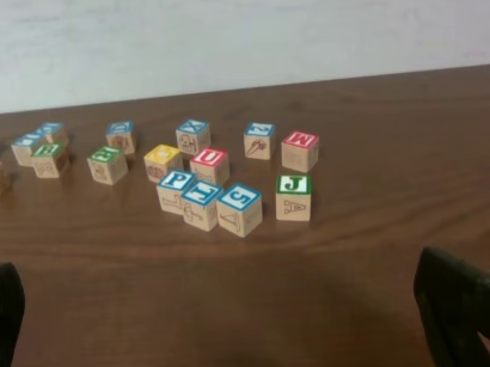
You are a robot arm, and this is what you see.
Q: Depth estimate for the yellow block at (x=163, y=152), please.
[A] 0.419m
[B] 0.663m
[C] 1.051m
A: [A] 0.419m
Q: Is the yellow block at (x=163, y=152) on the gripper's right or left side?
[A] left
[B] right
A: [A] left
Q: If you want to line up with the green block at (x=293, y=185), is it a left or a right move?
[A] right
[B] left
A: [A] right
Q: Measured only along the gripper's pointing direction, how far away from the fingertips is the green block at (x=293, y=185)?
[A] 0.052m
[B] 0.483m
[C] 0.230m
[D] 0.110m
A: [C] 0.230m
